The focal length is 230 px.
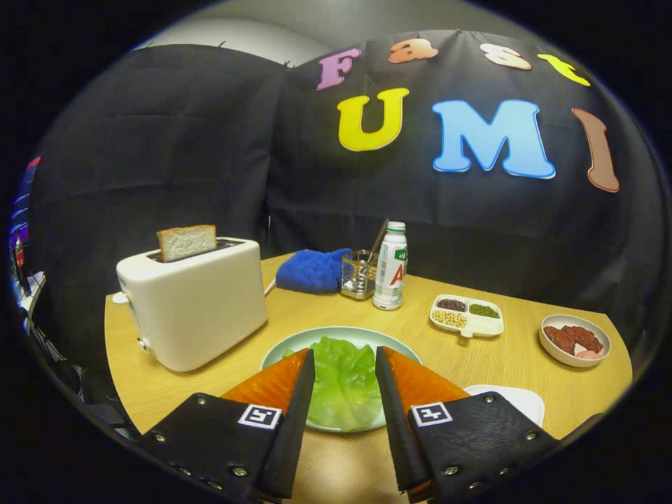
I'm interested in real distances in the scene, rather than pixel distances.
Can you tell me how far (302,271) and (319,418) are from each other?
0.41 m

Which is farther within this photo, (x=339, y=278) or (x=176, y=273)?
(x=339, y=278)

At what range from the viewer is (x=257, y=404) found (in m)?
0.07

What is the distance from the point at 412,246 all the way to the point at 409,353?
0.45 m

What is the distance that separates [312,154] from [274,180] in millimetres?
284

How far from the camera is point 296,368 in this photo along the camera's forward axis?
113 millimetres

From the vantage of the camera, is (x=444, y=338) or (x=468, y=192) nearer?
(x=444, y=338)

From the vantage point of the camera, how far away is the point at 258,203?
112.2cm

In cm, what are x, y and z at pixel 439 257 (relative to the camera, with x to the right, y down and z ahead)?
(29.9, 1.8, 61.4)

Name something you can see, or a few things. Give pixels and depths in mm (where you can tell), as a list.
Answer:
- pale green plate (341, 333): 337 mm
- small clear glass (358, 274)
- cream toaster (195, 308): 235 mm
- wooden desk (509, 357): 256 mm
- green cap (397, 226): 428 mm
- white bowl (575, 340)

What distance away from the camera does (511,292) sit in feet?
1.62

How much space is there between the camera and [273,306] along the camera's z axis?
45.7 centimetres

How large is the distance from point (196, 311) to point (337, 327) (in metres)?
0.21

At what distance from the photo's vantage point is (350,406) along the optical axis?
0.582ft

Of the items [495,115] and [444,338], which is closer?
[444,338]

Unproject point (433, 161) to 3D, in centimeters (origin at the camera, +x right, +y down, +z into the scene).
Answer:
(27.8, -30.6, 57.5)

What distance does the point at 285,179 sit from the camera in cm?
101.8

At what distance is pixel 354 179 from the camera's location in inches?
30.53
